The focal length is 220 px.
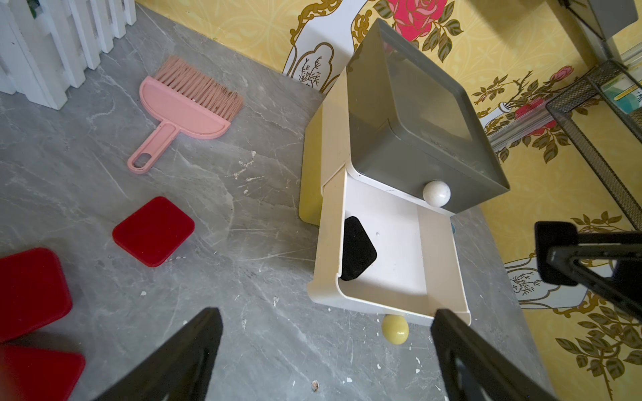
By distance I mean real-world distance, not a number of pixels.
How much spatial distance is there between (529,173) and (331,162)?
750 mm

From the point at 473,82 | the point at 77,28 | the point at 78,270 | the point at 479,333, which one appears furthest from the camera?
the point at 473,82

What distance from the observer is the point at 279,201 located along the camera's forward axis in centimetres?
35.8

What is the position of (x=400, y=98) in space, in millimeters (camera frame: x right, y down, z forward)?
(85, -99, 245)

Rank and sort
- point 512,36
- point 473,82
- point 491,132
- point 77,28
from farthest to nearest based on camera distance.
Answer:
point 491,132 → point 473,82 → point 512,36 → point 77,28

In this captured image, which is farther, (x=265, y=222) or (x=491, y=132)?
(x=491, y=132)

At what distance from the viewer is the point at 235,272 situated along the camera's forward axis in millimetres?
284

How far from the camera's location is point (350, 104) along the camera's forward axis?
304 mm

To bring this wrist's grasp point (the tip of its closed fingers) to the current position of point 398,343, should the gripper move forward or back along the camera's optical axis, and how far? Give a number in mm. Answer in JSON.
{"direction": "forward", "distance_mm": 147}

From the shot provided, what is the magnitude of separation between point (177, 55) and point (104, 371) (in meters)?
0.410

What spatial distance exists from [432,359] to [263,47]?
0.646 metres

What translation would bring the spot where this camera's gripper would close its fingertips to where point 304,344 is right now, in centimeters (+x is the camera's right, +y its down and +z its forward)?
(-2.4, 13.1, 19.3)

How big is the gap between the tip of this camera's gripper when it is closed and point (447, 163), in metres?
0.211

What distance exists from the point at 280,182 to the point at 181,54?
0.267 m

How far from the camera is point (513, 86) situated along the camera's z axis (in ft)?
2.037

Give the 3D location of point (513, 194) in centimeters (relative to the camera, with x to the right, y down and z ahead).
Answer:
(61.8, 0.0, 72.6)

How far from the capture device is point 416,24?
467 millimetres

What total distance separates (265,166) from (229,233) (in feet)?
0.401

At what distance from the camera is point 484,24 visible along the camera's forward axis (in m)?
0.479

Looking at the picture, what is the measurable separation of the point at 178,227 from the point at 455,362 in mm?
275

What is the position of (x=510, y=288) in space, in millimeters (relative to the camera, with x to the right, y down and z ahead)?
(515, 244, 614)

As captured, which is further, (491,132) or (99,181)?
(491,132)

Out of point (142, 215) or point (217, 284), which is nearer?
point (142, 215)

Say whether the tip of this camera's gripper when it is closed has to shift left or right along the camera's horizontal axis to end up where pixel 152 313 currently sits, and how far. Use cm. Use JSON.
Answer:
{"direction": "left", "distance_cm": 17.5}

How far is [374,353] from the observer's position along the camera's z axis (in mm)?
332

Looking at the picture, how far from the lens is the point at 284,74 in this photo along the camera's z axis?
529 millimetres

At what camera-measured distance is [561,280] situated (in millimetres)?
202
